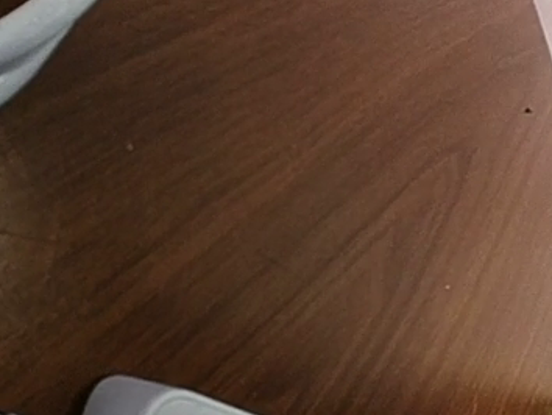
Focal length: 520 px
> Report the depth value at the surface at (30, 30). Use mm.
Approximately 77 millimetres.
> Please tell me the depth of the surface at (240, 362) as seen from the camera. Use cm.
The surface at (240, 362) sits about 13.0 centimetres away.
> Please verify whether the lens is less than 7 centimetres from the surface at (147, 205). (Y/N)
N
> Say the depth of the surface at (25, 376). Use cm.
The depth is 9.1 centimetres.
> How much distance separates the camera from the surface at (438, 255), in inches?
The depth is 8.3 inches.
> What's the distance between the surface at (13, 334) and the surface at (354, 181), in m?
Roughly 0.116 metres.
